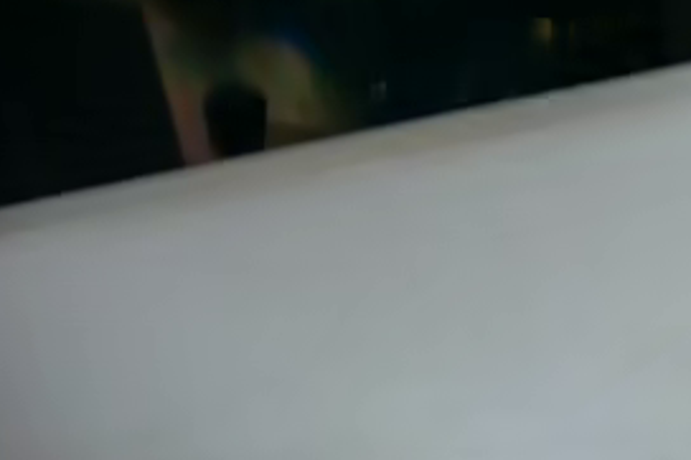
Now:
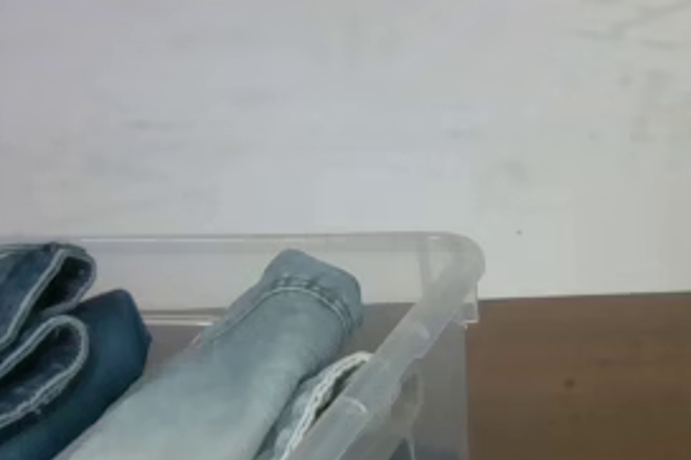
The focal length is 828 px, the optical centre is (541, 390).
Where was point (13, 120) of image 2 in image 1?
[246, 436]
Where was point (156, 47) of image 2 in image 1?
[362, 377]
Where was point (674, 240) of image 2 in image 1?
out of view
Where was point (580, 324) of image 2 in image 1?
out of view
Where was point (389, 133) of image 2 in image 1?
[553, 436]
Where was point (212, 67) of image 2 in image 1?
[406, 390]
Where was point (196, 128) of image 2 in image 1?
[391, 437]
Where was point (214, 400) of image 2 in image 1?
out of view
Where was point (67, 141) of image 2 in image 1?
[286, 451]
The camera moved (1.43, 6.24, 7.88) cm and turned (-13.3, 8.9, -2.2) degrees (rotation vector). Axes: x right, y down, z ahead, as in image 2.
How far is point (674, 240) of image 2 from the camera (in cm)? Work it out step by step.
In image 1: out of view, so can't triangulate
Depth ≈ 60.5 cm
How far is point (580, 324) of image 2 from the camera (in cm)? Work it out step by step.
In image 1: out of view, so can't triangulate
Depth ≈ 57.9 cm
